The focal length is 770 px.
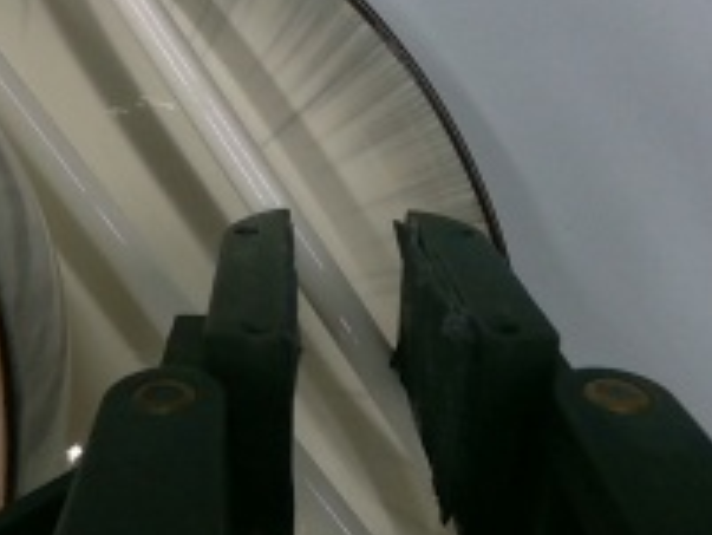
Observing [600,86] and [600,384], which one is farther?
[600,86]

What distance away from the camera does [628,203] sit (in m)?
0.152

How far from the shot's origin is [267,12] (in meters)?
0.116

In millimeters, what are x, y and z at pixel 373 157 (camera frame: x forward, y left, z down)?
(111, -2, -16)

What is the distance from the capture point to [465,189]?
0.332ft

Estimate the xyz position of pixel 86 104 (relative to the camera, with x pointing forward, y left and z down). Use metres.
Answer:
(0.126, 0.046, -0.028)

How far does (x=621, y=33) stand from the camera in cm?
14.9

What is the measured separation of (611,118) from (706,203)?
0.025 meters

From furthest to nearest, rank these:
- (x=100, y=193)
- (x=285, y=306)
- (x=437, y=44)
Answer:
(x=437, y=44), (x=100, y=193), (x=285, y=306)

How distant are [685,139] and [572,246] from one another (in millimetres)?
30

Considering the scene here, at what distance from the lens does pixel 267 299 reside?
8.1cm

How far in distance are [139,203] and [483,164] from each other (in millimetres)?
66

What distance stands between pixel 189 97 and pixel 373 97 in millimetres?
29

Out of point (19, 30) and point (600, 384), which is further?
point (19, 30)

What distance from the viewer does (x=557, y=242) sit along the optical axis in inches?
5.96

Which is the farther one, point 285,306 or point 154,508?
point 285,306

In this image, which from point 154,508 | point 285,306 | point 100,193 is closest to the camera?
point 154,508

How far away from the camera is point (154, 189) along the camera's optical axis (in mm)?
117

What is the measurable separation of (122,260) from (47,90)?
0.112ft

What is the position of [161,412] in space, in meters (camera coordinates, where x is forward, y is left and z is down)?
(0.067, 0.017, 0.013)

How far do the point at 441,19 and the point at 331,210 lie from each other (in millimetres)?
54

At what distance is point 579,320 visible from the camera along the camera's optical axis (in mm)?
153

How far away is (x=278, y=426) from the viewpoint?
0.075 m
